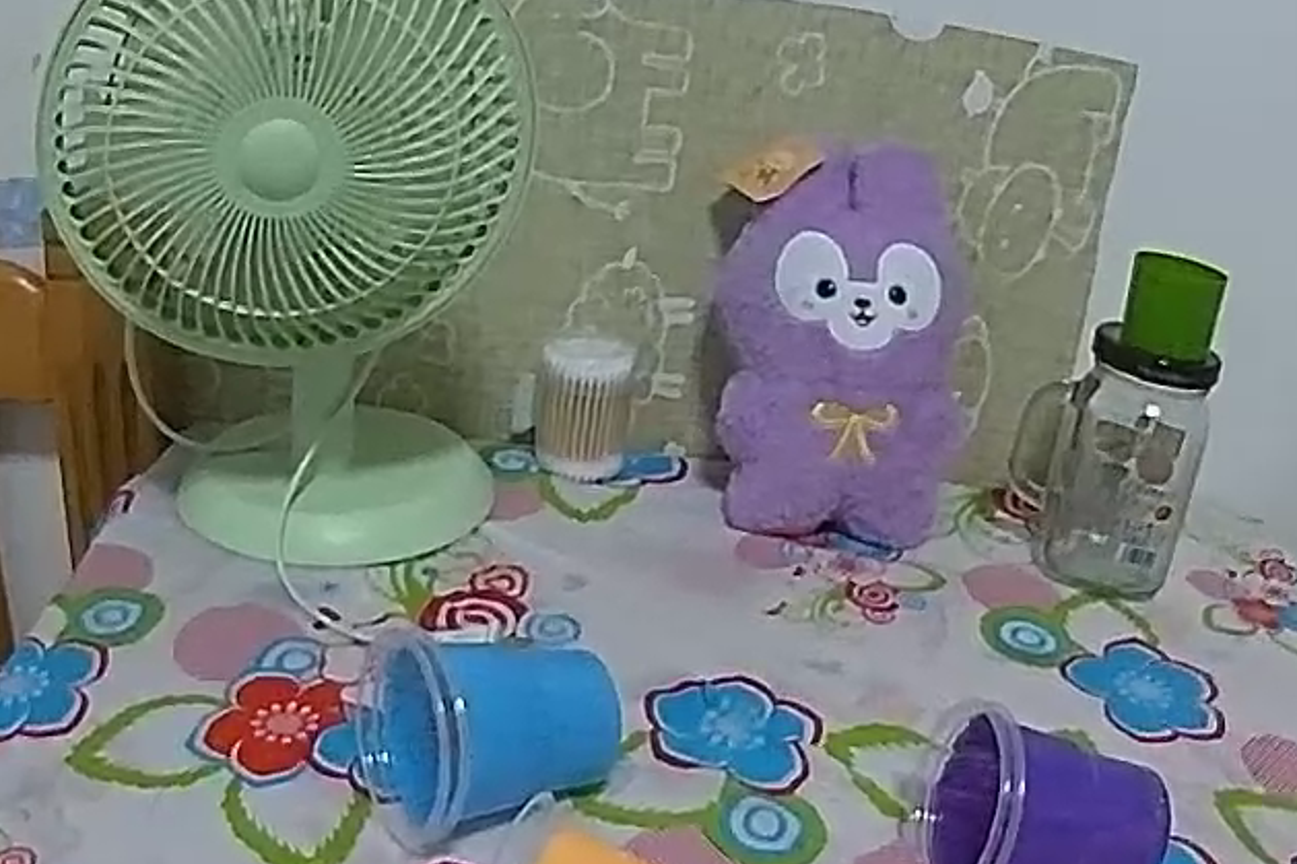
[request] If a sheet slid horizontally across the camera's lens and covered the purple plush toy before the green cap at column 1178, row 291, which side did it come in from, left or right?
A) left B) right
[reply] A)
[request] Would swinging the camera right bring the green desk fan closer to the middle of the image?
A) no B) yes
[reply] A)
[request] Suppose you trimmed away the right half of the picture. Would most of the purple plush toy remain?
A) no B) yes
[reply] A)
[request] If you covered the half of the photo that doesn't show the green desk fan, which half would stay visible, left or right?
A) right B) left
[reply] B)
